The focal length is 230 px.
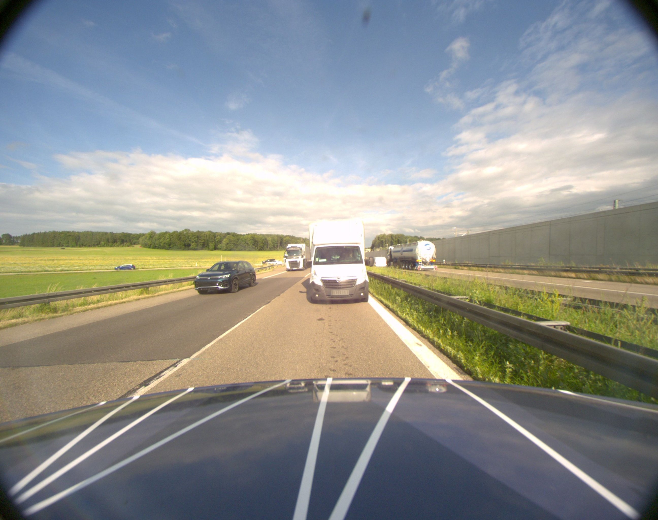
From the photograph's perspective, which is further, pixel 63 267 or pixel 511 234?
pixel 63 267

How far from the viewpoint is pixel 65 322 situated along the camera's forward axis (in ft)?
23.3

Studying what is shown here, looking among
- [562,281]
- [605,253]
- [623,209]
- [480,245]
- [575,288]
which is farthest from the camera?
[480,245]

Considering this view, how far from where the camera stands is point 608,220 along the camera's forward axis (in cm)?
2086

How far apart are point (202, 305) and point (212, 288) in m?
1.87

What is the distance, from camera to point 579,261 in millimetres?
23359

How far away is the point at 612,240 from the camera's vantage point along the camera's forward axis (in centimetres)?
2053

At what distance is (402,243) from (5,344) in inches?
1455

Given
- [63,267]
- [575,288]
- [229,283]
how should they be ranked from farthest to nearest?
1. [63,267]
2. [575,288]
3. [229,283]

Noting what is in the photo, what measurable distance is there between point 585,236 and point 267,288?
30505mm

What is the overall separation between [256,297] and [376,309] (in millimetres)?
5732

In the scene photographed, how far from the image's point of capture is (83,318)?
25.0 feet

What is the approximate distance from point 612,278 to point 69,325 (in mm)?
27935

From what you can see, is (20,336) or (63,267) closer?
(20,336)

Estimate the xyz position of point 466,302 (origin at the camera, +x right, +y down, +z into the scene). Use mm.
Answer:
(2891, 844, 4897)

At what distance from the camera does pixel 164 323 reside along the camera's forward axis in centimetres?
655

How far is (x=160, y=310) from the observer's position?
860 centimetres

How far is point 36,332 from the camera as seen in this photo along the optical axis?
6.11 metres

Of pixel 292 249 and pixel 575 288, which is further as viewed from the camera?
pixel 292 249

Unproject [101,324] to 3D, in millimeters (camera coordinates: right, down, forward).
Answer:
(-6732, 1814, 6790)

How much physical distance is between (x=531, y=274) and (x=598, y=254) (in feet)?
21.6

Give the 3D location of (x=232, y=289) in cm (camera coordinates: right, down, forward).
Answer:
(-479, 131, 1138)

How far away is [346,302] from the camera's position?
28.5 feet
